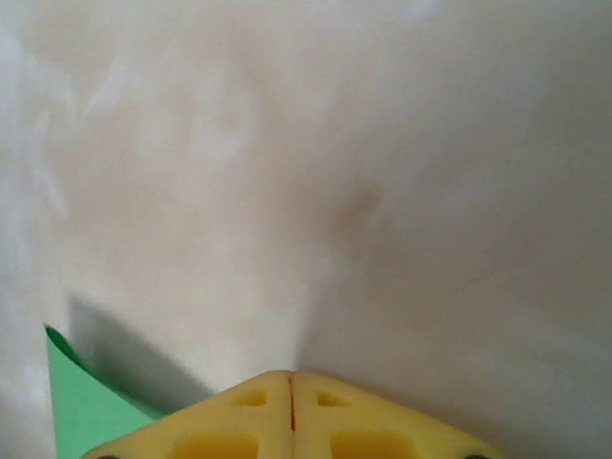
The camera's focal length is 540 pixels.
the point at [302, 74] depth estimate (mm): 81
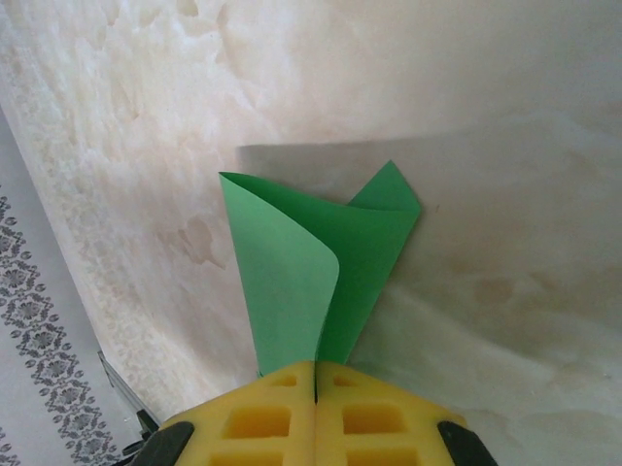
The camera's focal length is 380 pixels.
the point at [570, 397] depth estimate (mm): 85
